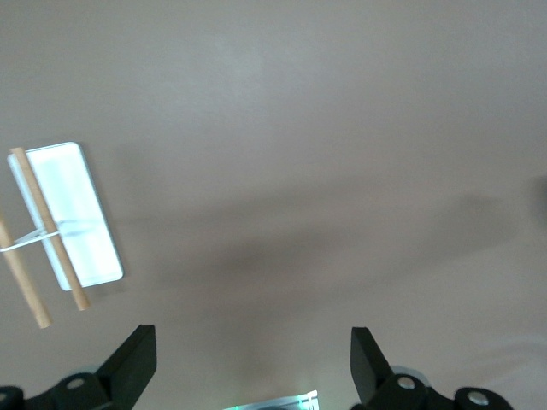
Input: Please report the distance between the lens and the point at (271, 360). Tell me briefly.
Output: Somewhere near 649mm.
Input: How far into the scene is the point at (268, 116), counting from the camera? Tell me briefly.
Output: I'd say 533mm.
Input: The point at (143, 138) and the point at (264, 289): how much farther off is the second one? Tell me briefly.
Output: Just about 83mm.
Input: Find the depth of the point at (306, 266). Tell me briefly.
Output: I'd estimate 604mm.
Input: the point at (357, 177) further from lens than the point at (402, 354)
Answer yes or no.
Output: No
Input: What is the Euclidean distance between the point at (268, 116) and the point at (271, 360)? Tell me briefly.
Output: Roughly 463mm in a straight line.
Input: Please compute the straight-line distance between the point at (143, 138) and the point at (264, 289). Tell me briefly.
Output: Somewhere around 332mm.
